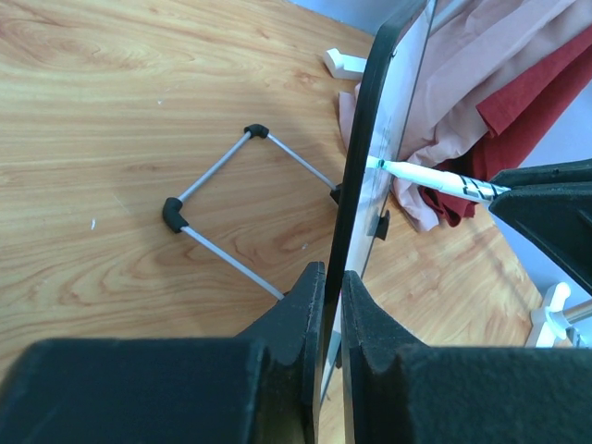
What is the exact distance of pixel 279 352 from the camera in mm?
72

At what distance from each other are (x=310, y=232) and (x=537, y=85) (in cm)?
28.2

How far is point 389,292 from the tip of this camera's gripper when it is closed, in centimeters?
26.1

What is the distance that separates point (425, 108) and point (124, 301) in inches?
14.25

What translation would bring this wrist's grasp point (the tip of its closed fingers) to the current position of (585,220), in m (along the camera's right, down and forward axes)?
(0.113, -0.021, 0.015)

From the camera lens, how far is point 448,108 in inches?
16.81

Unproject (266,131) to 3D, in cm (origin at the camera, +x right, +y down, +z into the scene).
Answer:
(-2.7, -8.6, 38.6)

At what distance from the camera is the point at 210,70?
1.257 ft

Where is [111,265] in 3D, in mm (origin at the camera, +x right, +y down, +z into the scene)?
(-103, 24, 234)

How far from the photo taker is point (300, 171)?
1.295ft

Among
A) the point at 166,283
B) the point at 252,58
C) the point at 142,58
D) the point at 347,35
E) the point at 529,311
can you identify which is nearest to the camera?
the point at 166,283

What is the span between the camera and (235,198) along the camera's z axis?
1.054ft

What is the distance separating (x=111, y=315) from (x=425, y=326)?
302 mm

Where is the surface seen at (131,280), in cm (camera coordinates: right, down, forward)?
(-9.3, 3.3, 23.6)

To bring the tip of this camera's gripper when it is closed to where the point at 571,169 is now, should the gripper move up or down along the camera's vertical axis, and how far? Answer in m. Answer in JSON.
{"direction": "up", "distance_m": 0.044}

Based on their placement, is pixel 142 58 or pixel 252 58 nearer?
pixel 142 58

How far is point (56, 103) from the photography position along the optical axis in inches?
10.40

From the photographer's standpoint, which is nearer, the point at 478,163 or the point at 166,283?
the point at 166,283

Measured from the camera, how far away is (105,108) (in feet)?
0.938

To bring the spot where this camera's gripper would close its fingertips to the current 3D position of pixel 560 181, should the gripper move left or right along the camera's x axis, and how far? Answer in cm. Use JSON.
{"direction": "right", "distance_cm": 10.8}

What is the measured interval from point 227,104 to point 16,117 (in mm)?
170

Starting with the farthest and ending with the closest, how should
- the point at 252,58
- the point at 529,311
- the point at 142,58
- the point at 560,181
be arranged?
the point at 529,311 > the point at 252,58 > the point at 142,58 > the point at 560,181

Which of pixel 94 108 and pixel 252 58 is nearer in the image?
pixel 94 108

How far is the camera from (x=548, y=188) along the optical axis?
165mm

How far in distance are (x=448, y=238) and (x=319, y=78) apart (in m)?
0.282

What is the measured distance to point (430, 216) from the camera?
49.8 centimetres

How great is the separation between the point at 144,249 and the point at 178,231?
0.026 m
